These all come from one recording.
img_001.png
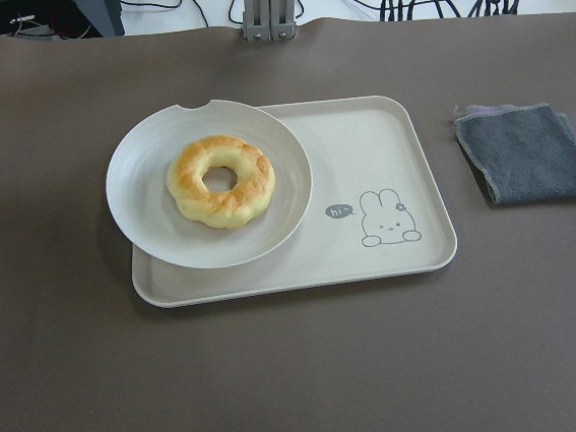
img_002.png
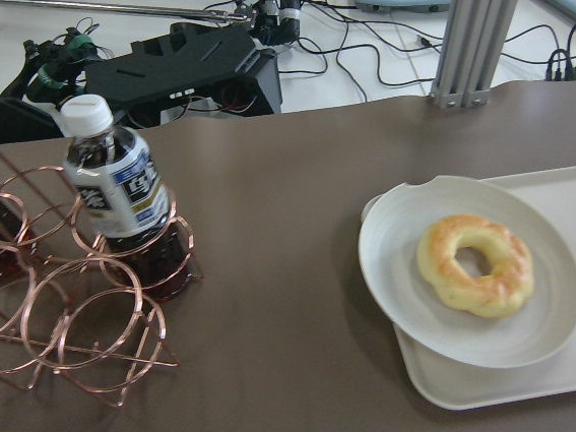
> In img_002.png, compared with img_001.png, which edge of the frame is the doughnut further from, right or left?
left
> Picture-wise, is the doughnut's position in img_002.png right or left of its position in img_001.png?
right
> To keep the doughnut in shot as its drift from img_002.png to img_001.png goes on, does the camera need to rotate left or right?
left
